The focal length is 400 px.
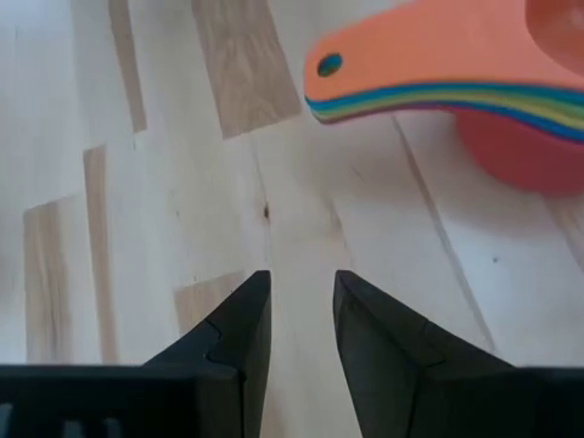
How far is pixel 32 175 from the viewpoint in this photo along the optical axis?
235 mm

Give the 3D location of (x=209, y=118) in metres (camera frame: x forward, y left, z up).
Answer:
(0.225, 0.048, 0.058)

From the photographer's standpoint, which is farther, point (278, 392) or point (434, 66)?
point (278, 392)

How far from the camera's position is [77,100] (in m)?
0.248

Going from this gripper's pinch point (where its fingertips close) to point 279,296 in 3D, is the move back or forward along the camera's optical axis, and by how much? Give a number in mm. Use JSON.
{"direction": "forward", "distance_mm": 77}

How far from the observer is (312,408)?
16.9cm

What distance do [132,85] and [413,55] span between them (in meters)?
0.178

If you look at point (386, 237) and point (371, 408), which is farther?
point (386, 237)

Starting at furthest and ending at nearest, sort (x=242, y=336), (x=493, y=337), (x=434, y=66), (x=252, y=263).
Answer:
1. (x=252, y=263)
2. (x=493, y=337)
3. (x=434, y=66)
4. (x=242, y=336)

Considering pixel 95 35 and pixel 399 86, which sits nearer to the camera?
pixel 399 86

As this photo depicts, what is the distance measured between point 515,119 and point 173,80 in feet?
0.614

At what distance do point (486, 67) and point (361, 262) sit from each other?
9.3cm

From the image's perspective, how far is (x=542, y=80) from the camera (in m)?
0.127

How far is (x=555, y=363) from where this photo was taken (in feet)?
0.528

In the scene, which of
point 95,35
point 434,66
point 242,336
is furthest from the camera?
point 95,35

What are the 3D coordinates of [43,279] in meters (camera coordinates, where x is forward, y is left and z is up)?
(0.211, 0.140, -0.034)

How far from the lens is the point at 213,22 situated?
0.248m

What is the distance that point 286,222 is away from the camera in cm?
19.8

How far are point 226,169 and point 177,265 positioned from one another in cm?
5.8

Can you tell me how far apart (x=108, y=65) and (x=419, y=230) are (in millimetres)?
221

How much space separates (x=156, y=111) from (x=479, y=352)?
221 millimetres

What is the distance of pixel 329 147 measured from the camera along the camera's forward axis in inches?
8.14

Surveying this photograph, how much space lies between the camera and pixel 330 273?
0.612ft

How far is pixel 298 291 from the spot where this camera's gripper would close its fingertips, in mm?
78

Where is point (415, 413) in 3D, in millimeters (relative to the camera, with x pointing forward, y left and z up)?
(61, -19, -29)

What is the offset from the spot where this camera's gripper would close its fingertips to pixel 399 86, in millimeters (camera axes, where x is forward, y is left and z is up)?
(33, -35, 66)

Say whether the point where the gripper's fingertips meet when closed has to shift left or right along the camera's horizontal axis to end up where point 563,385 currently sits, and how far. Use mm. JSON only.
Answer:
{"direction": "right", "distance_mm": 21}
